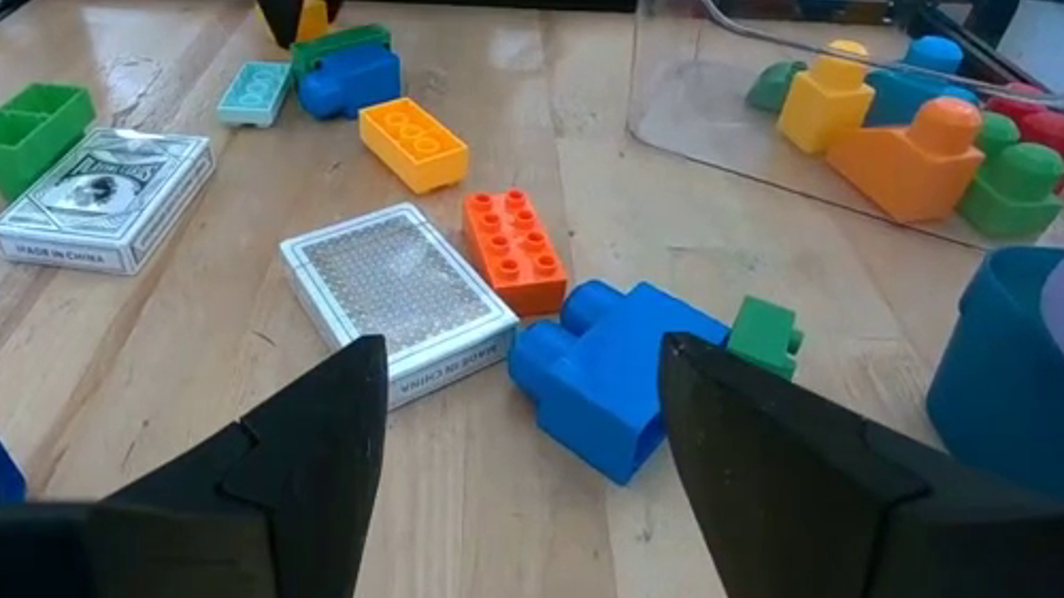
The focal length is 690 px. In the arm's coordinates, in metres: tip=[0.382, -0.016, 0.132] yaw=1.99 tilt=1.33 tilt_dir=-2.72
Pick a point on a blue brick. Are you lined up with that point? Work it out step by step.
Blue brick: pixel (616, 367)
Where the gripper would land, going straight down: below the image
Error right in the image ≈ 0.046 m
Error up in the image ≈ 0.090 m
Image right, in the arm's axes = (cos(yaw), sin(yaw)) = (cos(1.99), sin(1.99)) = (-0.407, 0.913)
Image up, in the arm's axes = (-sin(yaw), cos(yaw)) = (-0.913, -0.407)
Move = error right · image right + error up · image up = 0.046 · (-0.407, 0.913) + 0.090 · (-0.913, -0.407) = (-0.101, 0.005) m
Goal = tip + move = (0.382, -0.016) + (-0.101, 0.005) = (0.281, -0.011) m
Distance to move = √((-0.101)² + 0.005²) = 0.101 m
Lined up (within 0.02 m)? 0.101 ≥ 0.02, so no
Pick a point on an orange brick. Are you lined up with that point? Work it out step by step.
Orange brick: pixel (513, 247)
Where the gripper would land, going straight down: below the image
Error right in the image ≈ 0.017 m
Error up in the image ≈ 0.168 m
Image right, in the arm's axes = (cos(yaw), sin(yaw)) = (cos(1.99), sin(1.99)) = (-0.407, 0.913)
Image up, in the arm's axes = (-sin(yaw), cos(yaw)) = (-0.913, -0.407)
Move = error right · image right + error up · image up = 0.017 · (-0.407, 0.913) + 0.168 · (-0.913, -0.407) = (-0.160, -0.053) m
Goal = tip + move = (0.382, -0.016) + (-0.160, -0.053) = (0.222, -0.069) m
Distance to move = √((-0.160)² + (-0.053)²) = 0.169 m
Lined up (within 0.02 m)? 0.169 ≥ 0.02, so no
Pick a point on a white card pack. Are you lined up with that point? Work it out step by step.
White card pack: pixel (394, 288)
Where the gripper would land, going straight down: below the image
Error right in the image ≈ -0.034 m
Error up in the image ≈ 0.141 m
Image right, in the arm's axes = (cos(yaw), sin(yaw)) = (cos(1.99), sin(1.99)) = (-0.407, 0.913)
Image up, in the arm's axes = (-sin(yaw), cos(yaw)) = (-0.913, -0.407)
Move = error right · image right + error up · image up = -0.034 · (-0.407, 0.913) + 0.141 · (-0.913, -0.407) = (-0.115, -0.088) m
Goal = tip + move = (0.382, -0.016) + (-0.115, -0.088) = (0.267, -0.104) m
Distance to move = √((-0.115)² + (-0.088)²) = 0.145 m
Lined up (within 0.02 m)? 0.145 ≥ 0.02, so no
